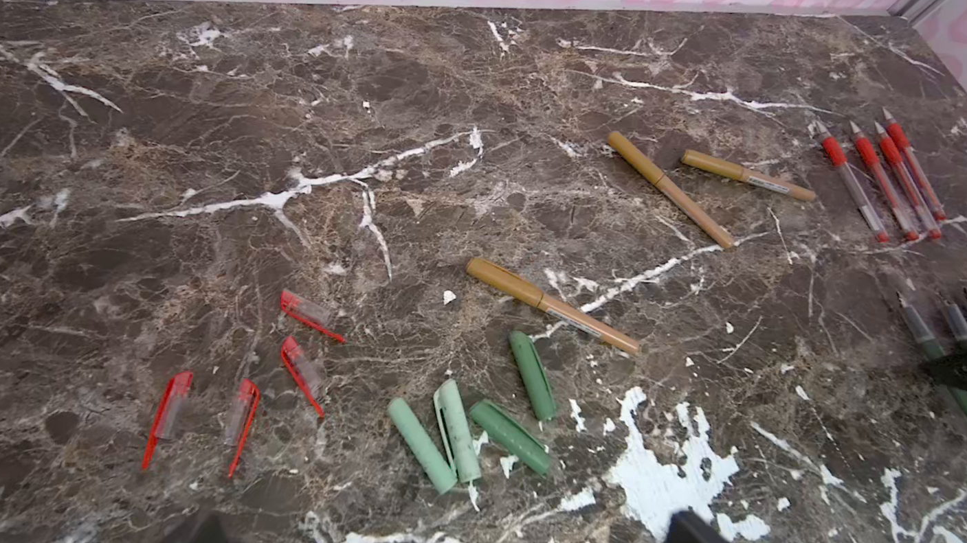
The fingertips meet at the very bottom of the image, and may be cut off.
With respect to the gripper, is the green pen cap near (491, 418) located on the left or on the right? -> Right for the green pen cap near (491, 418).
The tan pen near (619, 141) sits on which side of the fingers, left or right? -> For the tan pen near (619, 141), it's right.
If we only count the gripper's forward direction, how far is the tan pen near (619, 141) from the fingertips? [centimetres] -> Looks like 36.0 centimetres.
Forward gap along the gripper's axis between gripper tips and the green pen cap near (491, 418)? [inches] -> Estimated 6.4 inches.
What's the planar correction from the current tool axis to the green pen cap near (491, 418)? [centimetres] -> The gripper should go 3.6 centimetres to the right and 12.2 centimetres down.
